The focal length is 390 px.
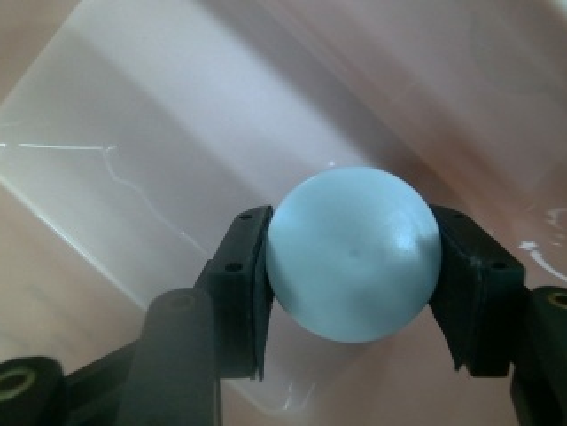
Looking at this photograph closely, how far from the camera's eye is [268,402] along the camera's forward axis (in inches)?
7.81

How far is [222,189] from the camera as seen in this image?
0.590 ft

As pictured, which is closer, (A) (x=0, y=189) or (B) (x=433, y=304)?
(B) (x=433, y=304)

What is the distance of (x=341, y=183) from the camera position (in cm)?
8.7

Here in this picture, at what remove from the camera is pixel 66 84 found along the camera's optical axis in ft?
0.591

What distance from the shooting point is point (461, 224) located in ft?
0.292

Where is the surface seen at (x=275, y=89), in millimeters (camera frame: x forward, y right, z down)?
(169, -3, -54)

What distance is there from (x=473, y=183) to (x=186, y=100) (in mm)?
133

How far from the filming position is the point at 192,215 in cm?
18.4

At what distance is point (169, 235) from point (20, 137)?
0.267 feet

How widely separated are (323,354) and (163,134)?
12.9cm

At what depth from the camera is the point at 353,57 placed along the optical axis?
0.163 meters

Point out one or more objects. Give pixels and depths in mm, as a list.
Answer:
- pale blue ball [351, 254]: 84 mm
- box [142, 167]: 182 mm

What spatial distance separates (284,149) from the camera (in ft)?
0.569

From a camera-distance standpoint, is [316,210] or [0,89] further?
[0,89]

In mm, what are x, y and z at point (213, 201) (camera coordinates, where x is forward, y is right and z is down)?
(181, -32, -5)

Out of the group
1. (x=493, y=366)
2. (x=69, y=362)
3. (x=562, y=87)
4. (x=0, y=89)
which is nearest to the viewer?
(x=493, y=366)

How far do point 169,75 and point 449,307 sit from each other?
0.151 m
